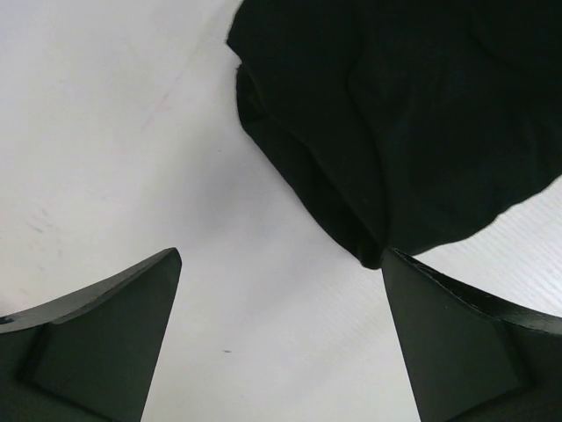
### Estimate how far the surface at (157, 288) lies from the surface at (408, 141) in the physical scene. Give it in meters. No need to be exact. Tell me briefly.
A string stretched from the surface at (408, 141) to the surface at (157, 288) would measure 0.16 m.

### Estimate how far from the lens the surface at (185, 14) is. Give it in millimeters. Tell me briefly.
The range from the camera to the surface at (185, 14) is 243 mm.

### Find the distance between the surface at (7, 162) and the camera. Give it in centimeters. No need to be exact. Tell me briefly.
The estimated depth of the surface at (7, 162) from the camera is 29 cm.

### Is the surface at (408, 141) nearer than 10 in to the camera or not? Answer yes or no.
yes

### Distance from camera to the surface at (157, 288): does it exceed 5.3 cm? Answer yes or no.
yes

